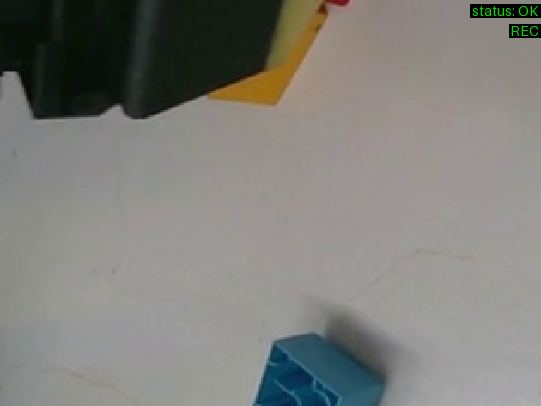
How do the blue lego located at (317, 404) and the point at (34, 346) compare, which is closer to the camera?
Should be the blue lego located at (317, 404).
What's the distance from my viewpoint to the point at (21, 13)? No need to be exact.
Maybe 7 inches.
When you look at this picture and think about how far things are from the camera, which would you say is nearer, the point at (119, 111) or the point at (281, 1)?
the point at (281, 1)
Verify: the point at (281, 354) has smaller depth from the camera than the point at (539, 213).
No.
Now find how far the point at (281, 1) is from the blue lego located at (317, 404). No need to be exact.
~5 inches
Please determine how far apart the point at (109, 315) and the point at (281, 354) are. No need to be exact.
About 5 inches apart.
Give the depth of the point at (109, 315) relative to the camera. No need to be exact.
Somewhere near 15 inches.
